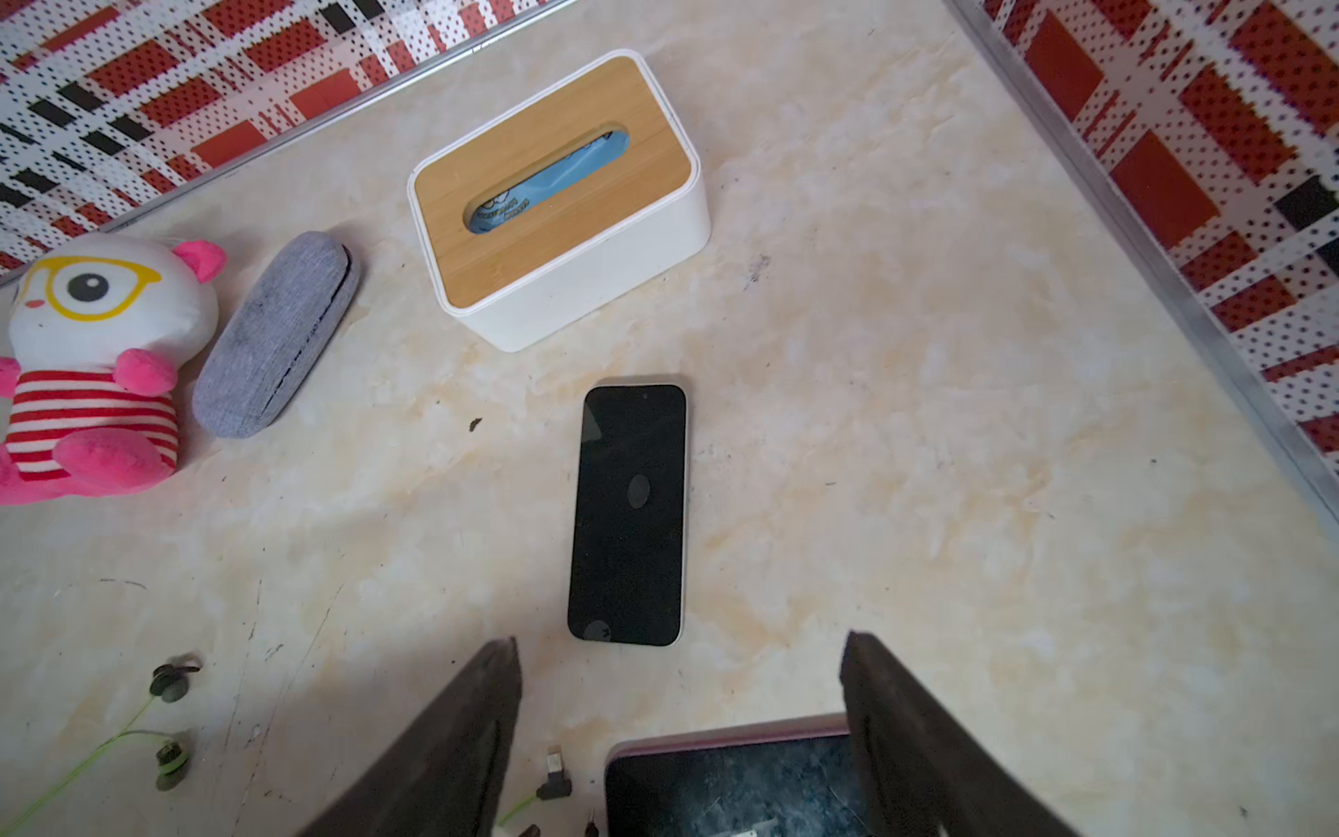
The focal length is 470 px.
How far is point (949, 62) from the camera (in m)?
0.35
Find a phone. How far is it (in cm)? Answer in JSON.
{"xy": [625, 594], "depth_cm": 28.2}
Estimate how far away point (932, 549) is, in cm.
26.7
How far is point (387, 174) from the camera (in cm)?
41.9
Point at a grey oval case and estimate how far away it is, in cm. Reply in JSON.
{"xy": [276, 335], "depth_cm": 34.3}
